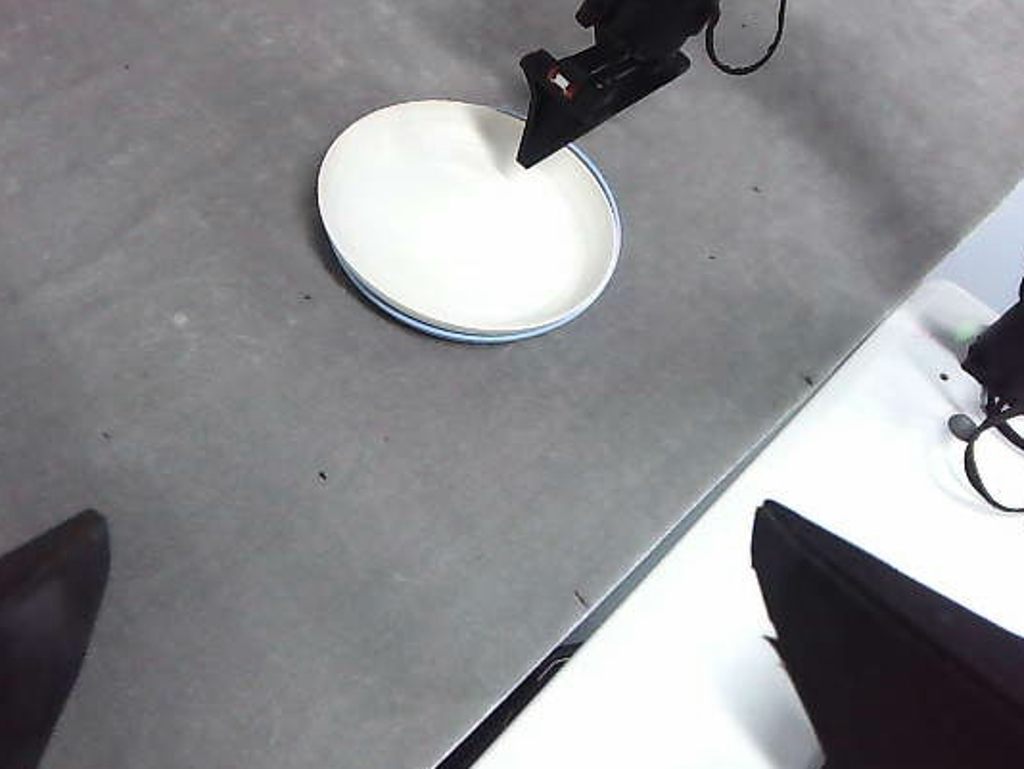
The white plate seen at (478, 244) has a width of 20.2 cm.
